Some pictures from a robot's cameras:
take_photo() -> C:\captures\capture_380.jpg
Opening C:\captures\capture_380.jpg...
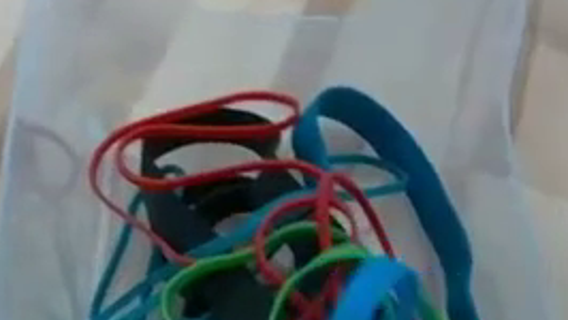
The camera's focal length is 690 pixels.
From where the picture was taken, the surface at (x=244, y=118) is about 24.5 centimetres away.
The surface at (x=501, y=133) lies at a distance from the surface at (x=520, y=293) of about 6.9 centimetres.
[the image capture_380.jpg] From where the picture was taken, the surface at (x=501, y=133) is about 27.9 centimetres away.
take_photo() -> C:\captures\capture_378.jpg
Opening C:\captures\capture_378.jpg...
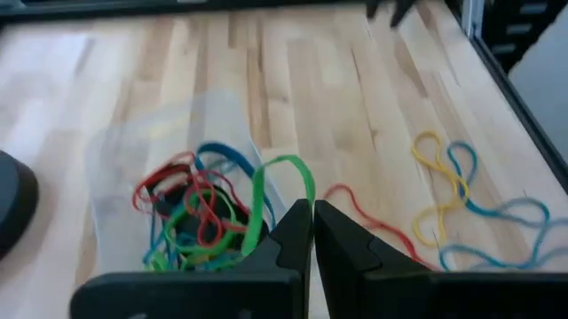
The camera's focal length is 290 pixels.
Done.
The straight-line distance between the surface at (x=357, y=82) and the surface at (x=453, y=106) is 12.4 centimetres.
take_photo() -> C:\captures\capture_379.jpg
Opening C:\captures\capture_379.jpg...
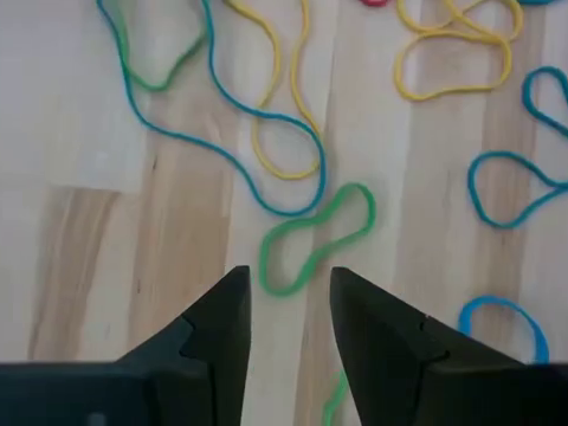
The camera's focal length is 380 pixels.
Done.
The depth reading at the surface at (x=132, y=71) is 17.6 centimetres.
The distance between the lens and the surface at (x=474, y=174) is 21.6 centimetres.
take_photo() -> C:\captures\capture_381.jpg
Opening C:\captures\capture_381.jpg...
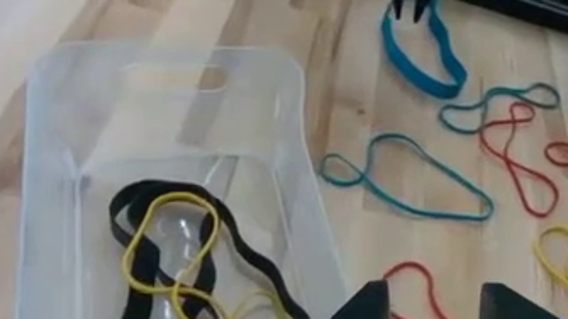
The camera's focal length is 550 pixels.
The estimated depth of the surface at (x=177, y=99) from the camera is 41.1 centimetres.
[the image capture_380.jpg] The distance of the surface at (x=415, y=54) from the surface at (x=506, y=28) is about 4.6 centimetres.
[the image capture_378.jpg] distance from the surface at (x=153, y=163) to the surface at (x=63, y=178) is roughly 9.9 centimetres
